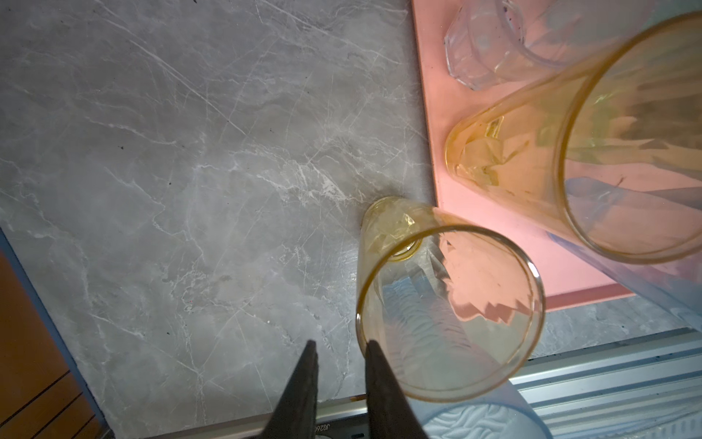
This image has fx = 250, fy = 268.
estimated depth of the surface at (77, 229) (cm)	24.8
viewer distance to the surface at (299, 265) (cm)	25.3
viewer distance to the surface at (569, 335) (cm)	26.8
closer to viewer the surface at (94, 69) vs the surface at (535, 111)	surface at (535, 111)
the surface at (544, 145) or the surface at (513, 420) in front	surface at (544, 145)
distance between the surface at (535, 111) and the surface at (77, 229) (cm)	38.4
